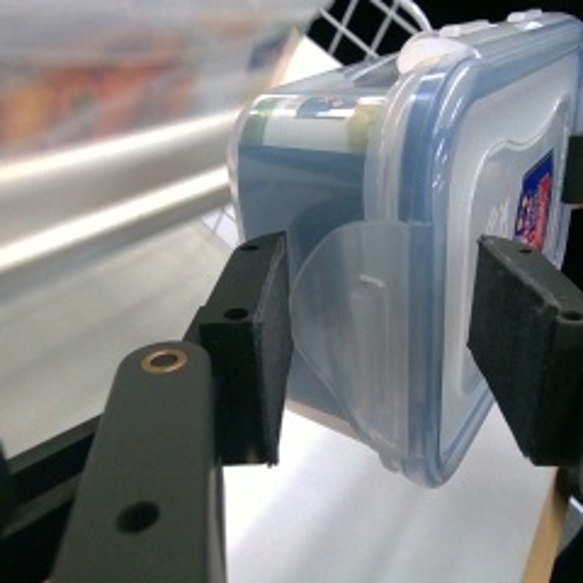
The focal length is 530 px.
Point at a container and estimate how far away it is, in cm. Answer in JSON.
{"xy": [399, 156], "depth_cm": 10.0}
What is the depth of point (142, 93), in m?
0.166
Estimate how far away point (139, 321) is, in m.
0.364
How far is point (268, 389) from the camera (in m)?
0.086
